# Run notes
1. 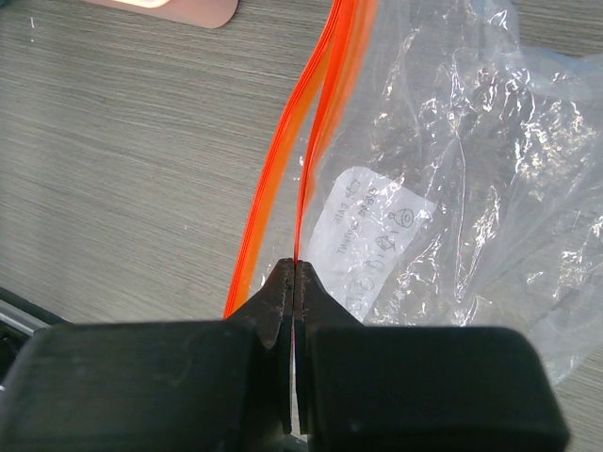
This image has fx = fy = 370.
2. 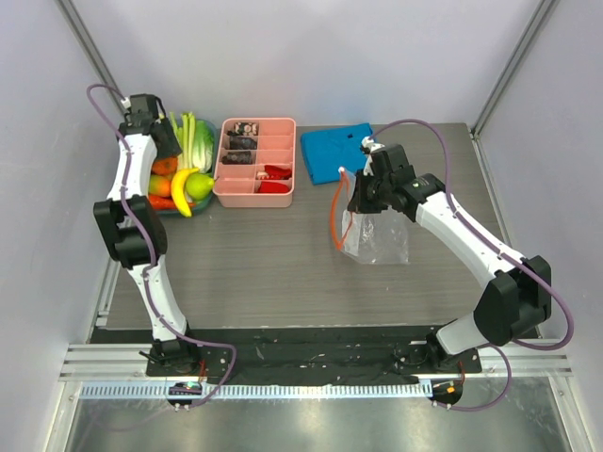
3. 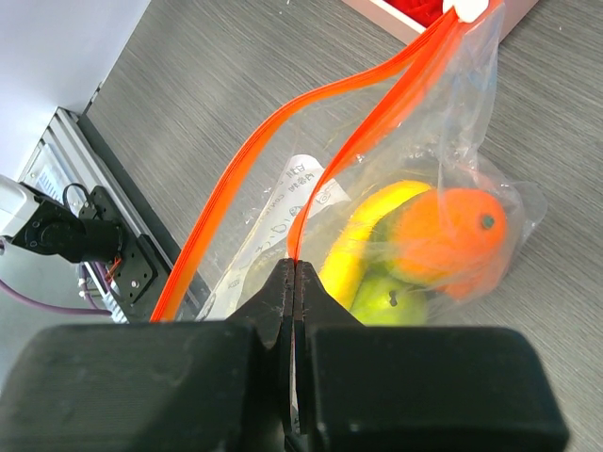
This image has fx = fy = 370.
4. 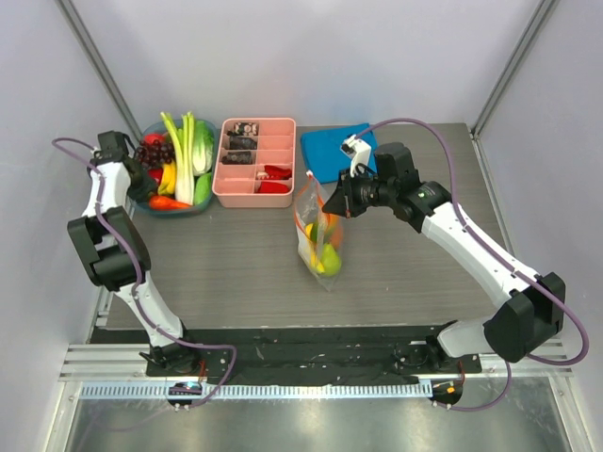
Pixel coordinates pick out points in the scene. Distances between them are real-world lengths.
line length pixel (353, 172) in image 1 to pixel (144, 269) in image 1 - 250 mm.
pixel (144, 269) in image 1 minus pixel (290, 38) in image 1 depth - 98 mm.
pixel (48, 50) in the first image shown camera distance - 385 mm.
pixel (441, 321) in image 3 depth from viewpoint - 332 mm.
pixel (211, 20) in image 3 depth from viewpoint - 507 mm.
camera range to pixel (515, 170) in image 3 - 318 mm.
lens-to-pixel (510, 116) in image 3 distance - 323 mm.
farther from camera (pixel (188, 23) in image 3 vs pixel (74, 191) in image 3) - Pixel (74, 191) in image 3.
